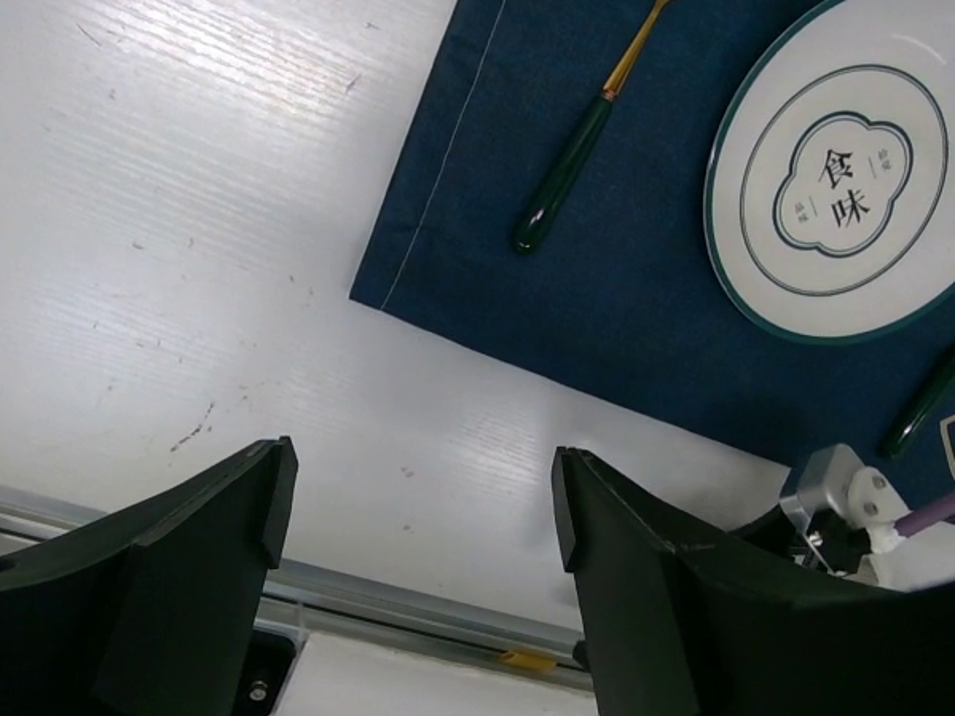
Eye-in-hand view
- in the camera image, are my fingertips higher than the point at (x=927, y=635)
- Yes.
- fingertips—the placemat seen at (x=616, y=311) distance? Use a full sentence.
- The placemat seen at (x=616, y=311) lies roughly 231 mm from the fingertips.
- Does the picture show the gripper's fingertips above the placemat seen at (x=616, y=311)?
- No.
